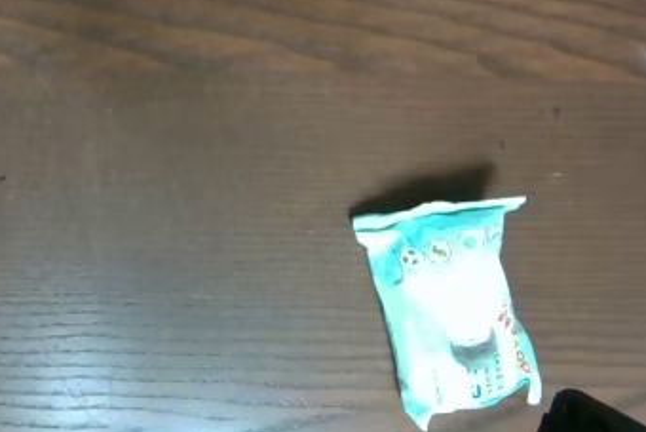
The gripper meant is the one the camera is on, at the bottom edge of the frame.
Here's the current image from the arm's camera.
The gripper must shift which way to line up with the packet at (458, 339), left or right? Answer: right
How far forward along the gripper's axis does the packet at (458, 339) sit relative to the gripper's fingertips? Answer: 187 mm
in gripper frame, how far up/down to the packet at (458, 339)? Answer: 130 mm down
